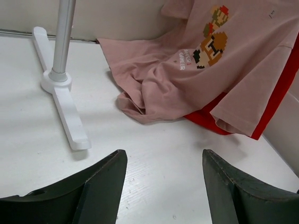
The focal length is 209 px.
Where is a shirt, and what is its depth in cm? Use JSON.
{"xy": [175, 74], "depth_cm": 58.9}
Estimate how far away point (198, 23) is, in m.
0.628
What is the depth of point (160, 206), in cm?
39.2
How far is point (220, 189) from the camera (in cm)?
9.4
